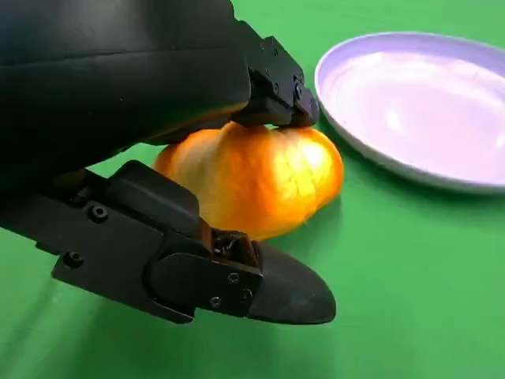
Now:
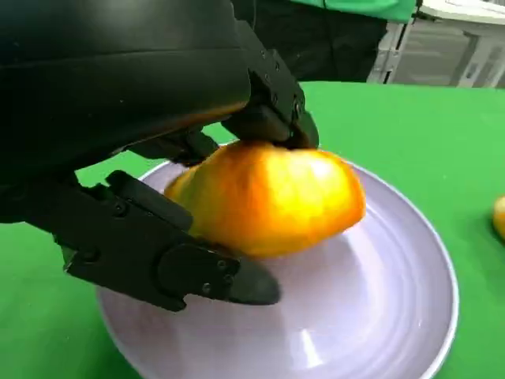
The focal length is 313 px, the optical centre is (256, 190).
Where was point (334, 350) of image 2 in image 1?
[494, 172]
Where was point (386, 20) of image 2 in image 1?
out of view
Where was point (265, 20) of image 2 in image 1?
out of view
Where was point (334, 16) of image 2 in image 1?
out of view
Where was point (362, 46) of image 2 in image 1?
out of view
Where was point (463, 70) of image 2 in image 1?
out of view
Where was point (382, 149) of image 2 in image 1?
out of view
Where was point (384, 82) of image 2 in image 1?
out of view
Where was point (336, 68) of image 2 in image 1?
out of view
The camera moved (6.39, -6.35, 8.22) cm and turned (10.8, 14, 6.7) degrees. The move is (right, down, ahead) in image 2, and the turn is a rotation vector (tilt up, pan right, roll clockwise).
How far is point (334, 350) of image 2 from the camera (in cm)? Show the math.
Match in image 1: (494, 172)
Lens distortion: small
Without the rotation = (494, 172) rotated by (-10.8, -14, -6.7) degrees = (391, 210)
Disparity in y = 210 - 350 = -140 px
Pixels from centre = 210 - 190 = 20 px
Depth = (focal length · move down - pixels from centre · move ahead) / disparity = (313 · (-6.35) - 20 · 8.22) / (-140) = (-1987.55 - 164.4) / (-140) = -2151.95 / (-140) = 15.4 cm
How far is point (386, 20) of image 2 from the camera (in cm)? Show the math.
Match in image 1: out of view, so can't triangulate
Depth ≈ 82.8 cm
